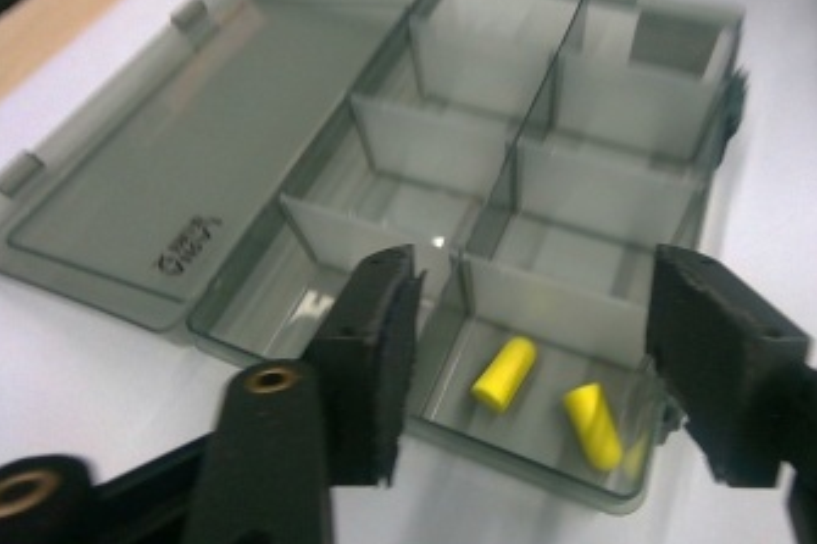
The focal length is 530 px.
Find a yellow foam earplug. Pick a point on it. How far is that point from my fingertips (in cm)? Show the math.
Where the fingertips would meet: at (533, 288), depth ≈ 11.4 cm
Yellow foam earplug: at (496, 386), depth ≈ 16.6 cm
Ahead = object depth − fingertip depth = 16.6 − 11.4 = 5.2 cm
Right of the fingertips ≈ -0.7 cm
Down from the fingertips ≈ 3.4 cm
Straight-line distance = √(ahead² + right² + down²) = √(5.2² + (-0.7)² + 3.4²) = 6.3 cm
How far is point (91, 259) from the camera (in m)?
0.207
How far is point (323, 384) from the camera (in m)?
0.071
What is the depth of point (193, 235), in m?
0.196
